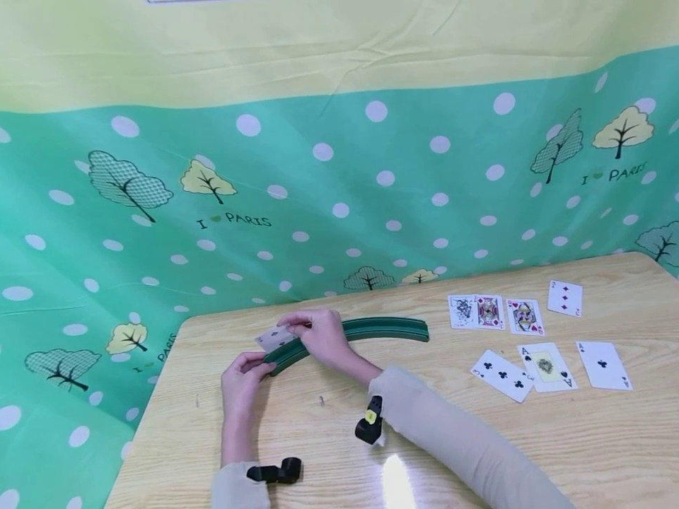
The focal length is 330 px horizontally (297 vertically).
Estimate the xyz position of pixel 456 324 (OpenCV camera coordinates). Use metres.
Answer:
(0.216, 0.145, 0.590)

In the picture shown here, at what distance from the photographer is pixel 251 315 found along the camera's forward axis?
0.719m

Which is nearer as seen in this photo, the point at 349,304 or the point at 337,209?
the point at 337,209

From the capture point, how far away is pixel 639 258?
62.4 cm

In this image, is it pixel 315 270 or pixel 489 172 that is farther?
pixel 315 270

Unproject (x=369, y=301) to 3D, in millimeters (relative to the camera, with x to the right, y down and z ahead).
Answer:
(63, 109, 679)

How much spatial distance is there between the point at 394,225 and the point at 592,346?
400 mm

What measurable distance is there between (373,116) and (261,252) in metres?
0.316

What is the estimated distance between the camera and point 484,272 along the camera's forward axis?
0.668 meters

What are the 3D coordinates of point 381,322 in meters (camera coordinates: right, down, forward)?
(0.074, 0.134, 0.579)

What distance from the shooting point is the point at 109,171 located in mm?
462

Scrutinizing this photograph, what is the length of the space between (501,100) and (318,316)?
401mm

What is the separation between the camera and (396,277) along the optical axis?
65.9 cm

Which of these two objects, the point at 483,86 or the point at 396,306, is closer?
the point at 483,86

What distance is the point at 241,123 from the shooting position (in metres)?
0.402

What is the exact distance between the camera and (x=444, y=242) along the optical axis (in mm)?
571

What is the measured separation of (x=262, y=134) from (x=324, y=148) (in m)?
0.080

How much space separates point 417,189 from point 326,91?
0.193 meters

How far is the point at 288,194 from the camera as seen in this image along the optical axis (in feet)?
1.591

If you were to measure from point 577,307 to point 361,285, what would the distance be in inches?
16.24

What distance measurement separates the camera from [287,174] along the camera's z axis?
465 millimetres

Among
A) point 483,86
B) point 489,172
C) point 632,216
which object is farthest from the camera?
point 632,216

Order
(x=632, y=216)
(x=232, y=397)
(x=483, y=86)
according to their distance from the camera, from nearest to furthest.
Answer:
(x=483, y=86), (x=232, y=397), (x=632, y=216)
